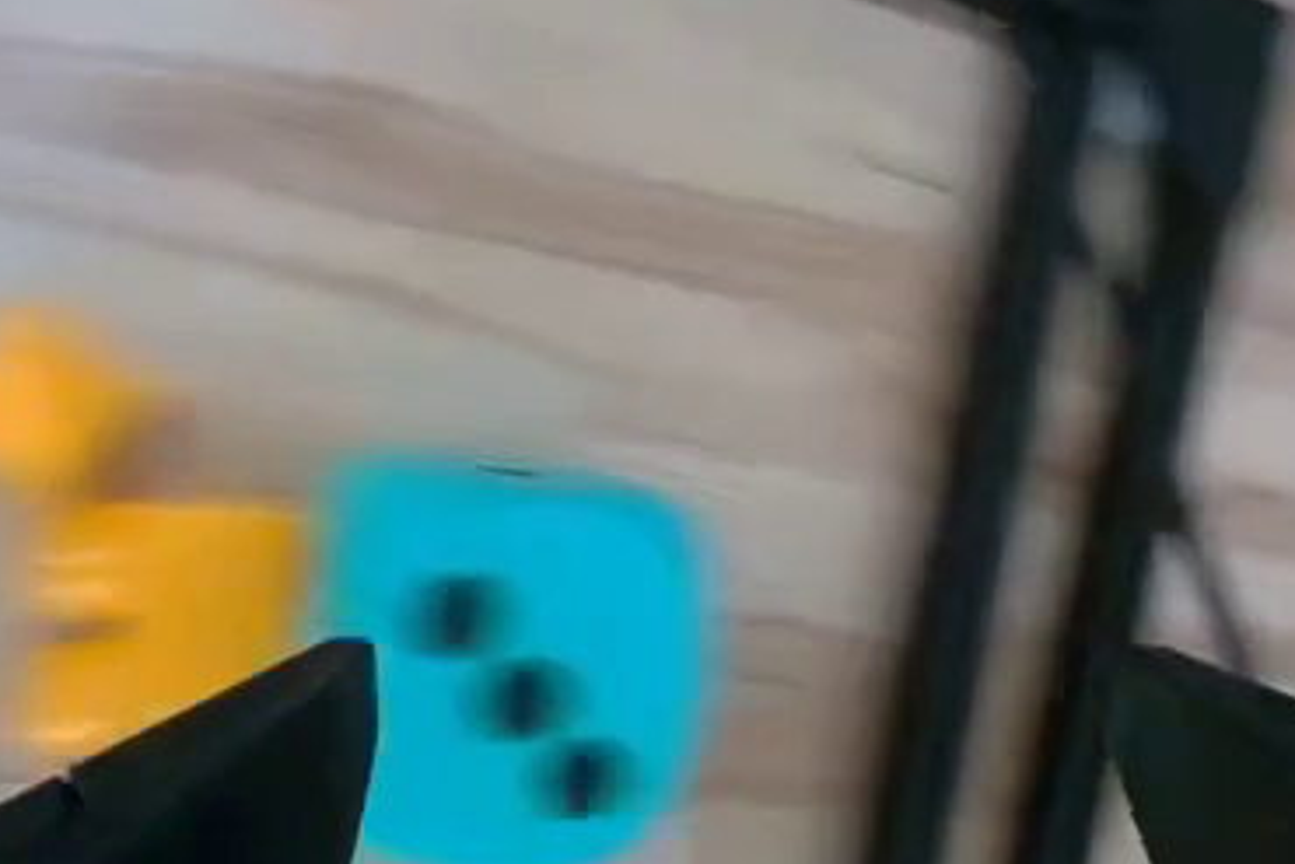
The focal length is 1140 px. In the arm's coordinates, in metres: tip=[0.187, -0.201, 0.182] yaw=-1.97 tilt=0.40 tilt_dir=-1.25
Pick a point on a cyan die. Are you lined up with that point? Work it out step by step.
Cyan die: at (516, 666)
Where the gripper would land: (515, 529)
Offset right in the image: about 0.000 m
Offset up in the image: about -0.027 m
Image right, in the arm's axes = (cos(yaw), sin(yaw)) = (cos(-1.97), sin(-1.97)) = (-0.389, -0.921)
Image up, in the arm's axes = (-sin(yaw), cos(yaw)) = (0.921, -0.389)
Move = offset right * image right + offset up * image up = 0.000 * (-0.389, -0.921) + (-0.027) * (0.921, -0.389) = (-0.025, 0.011) m
Goal = tip + move = (0.187, -0.201) + (-0.025, 0.011) = (0.162, -0.190) m
Length of the move = sqrt((-0.025)^2 + 0.011^2) = 0.027 m
Lined up (within 0.02 m)? 0.027 >= 0.02, so no
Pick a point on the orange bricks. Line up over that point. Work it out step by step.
Orange bricks: at (99, 526)
Where the gripper would land: (515, 529)
Offset right in the image: about -0.081 m
Offset up in the image: about -0.004 m
Image right, in the arm's axes = (cos(yaw), sin(yaw)) = (cos(-1.97), sin(-1.97)) = (-0.389, -0.921)
Image up, in the arm's axes = (-sin(yaw), cos(yaw)) = (0.921, -0.389)
Move = offset right * image right + offset up * image up = -0.081 * (-0.389, -0.921) + (-0.004) * (0.921, -0.389) = (0.028, 0.076) m
Goal = tip + move = (0.187, -0.201) + (0.028, 0.076) = (0.215, -0.125) m
Length of the move = sqrt(0.028^2 + 0.076^2) = 0.081 m
Already lined up (within 0.02 m)? 0.081 >= 0.02, so no
